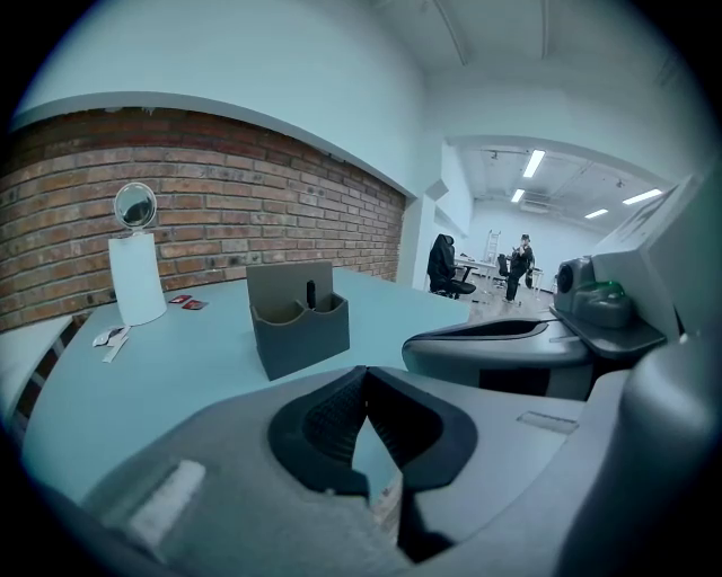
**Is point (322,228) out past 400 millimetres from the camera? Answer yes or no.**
Yes.

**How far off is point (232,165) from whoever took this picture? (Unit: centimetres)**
46.9

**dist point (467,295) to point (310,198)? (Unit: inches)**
137.5

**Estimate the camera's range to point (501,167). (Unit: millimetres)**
2698

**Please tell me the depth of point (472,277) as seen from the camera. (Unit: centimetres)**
404.2

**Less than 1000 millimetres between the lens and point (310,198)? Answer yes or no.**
Yes.

